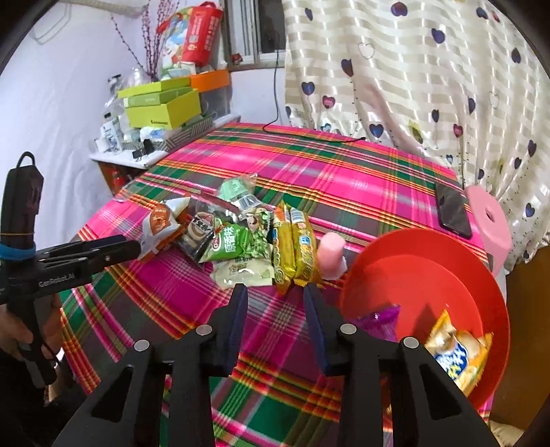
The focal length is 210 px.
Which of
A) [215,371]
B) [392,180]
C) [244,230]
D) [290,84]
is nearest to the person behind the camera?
[215,371]

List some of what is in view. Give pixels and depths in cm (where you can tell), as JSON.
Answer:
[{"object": "pink tube", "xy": [331, 251], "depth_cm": 21.6}, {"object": "red bowl", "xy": [412, 275], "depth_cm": 21.7}, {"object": "orange-yellow chip bag", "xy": [457, 350]}, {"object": "pink stool", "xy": [491, 220]}, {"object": "black phone", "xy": [453, 213], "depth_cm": 29.3}, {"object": "black cable", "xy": [309, 137]}]

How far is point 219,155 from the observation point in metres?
0.478

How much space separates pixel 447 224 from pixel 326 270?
250mm

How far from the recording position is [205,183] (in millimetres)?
391

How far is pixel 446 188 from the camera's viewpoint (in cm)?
35.1

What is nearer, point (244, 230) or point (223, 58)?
point (244, 230)

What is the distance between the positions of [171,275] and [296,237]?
0.166m

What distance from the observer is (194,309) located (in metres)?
0.214

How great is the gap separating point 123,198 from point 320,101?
0.623 meters

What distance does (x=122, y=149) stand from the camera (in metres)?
0.646

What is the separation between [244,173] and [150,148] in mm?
412

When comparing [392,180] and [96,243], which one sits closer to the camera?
[96,243]

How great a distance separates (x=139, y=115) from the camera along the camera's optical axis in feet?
1.769

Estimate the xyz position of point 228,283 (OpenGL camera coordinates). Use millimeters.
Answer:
(-50, -54, -223)

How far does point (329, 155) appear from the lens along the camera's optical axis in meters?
0.456

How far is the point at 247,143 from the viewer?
52.2 centimetres

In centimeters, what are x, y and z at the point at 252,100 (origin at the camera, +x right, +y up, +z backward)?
(-9.1, 55.3, -75.2)
